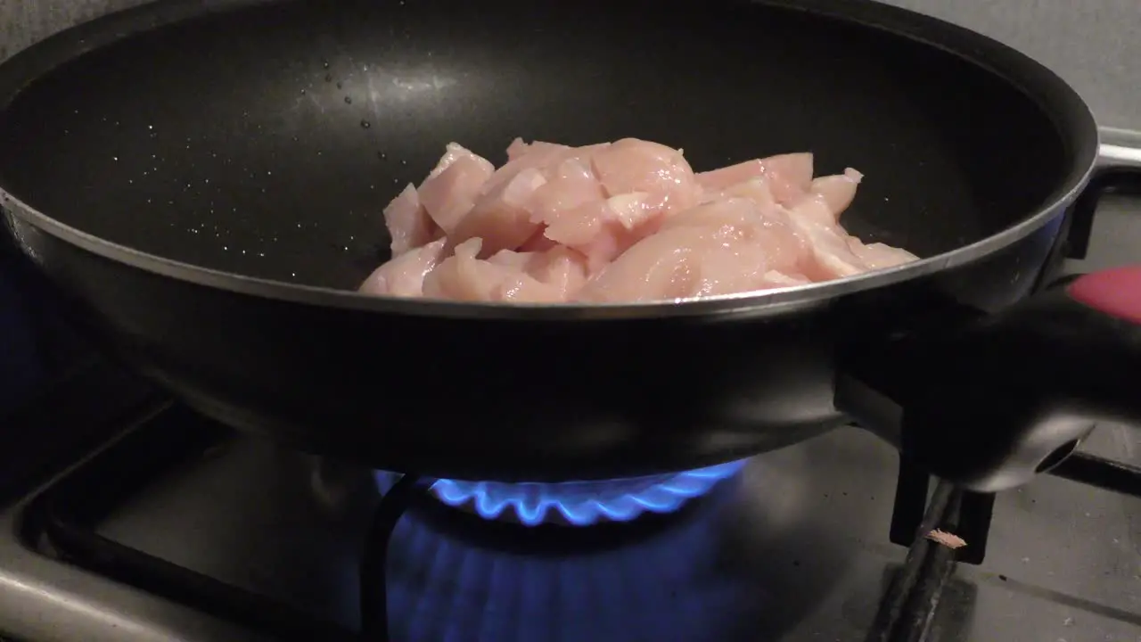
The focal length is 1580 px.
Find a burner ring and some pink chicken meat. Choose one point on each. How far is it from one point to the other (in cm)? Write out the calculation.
Burner ring: at (579, 498), depth ~ 37.9 cm
Pink chicken meat: at (616, 226), depth ~ 41.3 cm
Gap in the image plane ~ 6.8 cm
Depth gap = 41.3 - 37.9 = 3.4 cm
Total distance = sqrt(gap in the image plane**2 + depth gap**2) = sqrt(6.8**2 + 3.4**2) = 7.6 cm
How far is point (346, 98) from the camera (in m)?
0.483
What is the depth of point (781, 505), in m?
0.402
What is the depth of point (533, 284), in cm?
39.7
